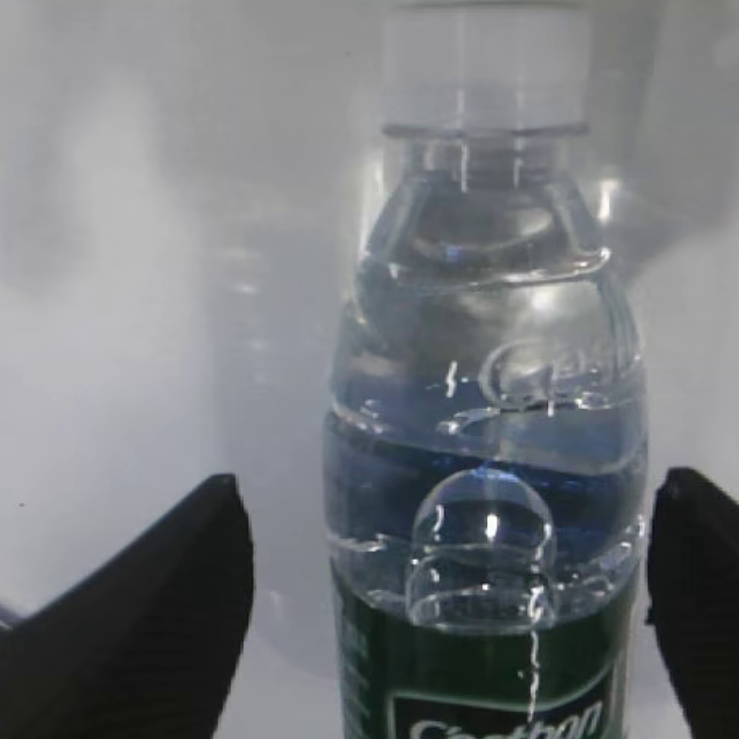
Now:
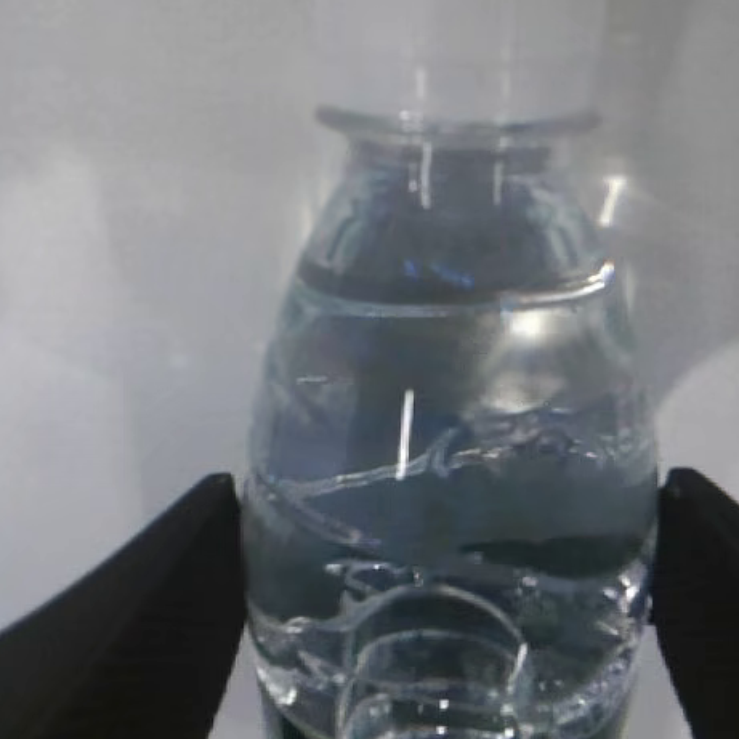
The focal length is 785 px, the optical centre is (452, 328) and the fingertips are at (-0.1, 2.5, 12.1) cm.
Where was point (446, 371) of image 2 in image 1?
[482, 336]
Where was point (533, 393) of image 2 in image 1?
[548, 354]
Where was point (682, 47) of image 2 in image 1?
[655, 70]
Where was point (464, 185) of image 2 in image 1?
[491, 177]
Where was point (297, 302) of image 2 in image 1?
[362, 283]
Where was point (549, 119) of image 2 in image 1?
[552, 126]
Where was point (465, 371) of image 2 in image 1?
[496, 335]
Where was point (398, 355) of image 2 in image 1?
[444, 324]
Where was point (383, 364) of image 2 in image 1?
[433, 332]
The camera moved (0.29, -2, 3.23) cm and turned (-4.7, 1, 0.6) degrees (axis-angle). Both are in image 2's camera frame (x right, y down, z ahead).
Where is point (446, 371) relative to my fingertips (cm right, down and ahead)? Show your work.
Same point in image 1: (482, 336)
Lens distortion: small
Without the rotation = (482, 336) rotated by (4.7, -1, -0.6) degrees = (468, 271)
Disparity in y = 271 - 371 = -100 px
Pixels from centre = 271 - 328 = -57 px
Depth = (focal length · move down - pixels from centre · move ahead) / disparity = (785 · (-2) - (-57) · 3.23) / (-100) = (-1570 - (-184.11)) / (-100) = -1385.89 / (-100) = 13.9 cm
Right of the camera = (x - centre x) · depth / focal length = (446 - 452) · 13.9 / 785 = -0.1 cm
Down from the camera = (y - centre y) · depth / focal length = (371 - 328) · 13.9 / 785 = 0.8 cm
From the fingertips = (right, down, depth) - fingertips = (-0.1, 0.8, 13.9) - (-0.1, 2.5, 12.1) = (0.0, -1.7, 1.8) cm
Between the fingers? no
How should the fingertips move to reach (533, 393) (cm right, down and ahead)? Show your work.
Same point in image 1: (548, 354)
Lens distortion: small
Without the rotation = (548, 354) rotated by (4.7, -1, -0.6) degrees = (534, 289)
Disparity in y = 289 - 393 = -104 px
Pixels from centre = 289 - 328 = -39 px
Depth = (focal length · move down - pixels from centre · move ahead) / disparity = (785 · (-2) - (-39) · 3.23) / (-104) = (-1570 - (-125.97)) / (-104) = -1444.03 / (-104) = 13.9 cm
Right of the camera = (x - centre x) · depth / focal length = (533 - 452) · 13.9 / 785 = 1.4 cm
Down from the camera = (y - centre y) · depth / focal length = (393 - 328) · 13.9 / 785 = 1.2 cm
From the fingertips = (right, down, depth) - fingertips = (1.4, 1.2, 13.9) - (-0.1, 2.5, 12.1) = (1.5, -1.3, 1.8) cm
Between the fingers? no
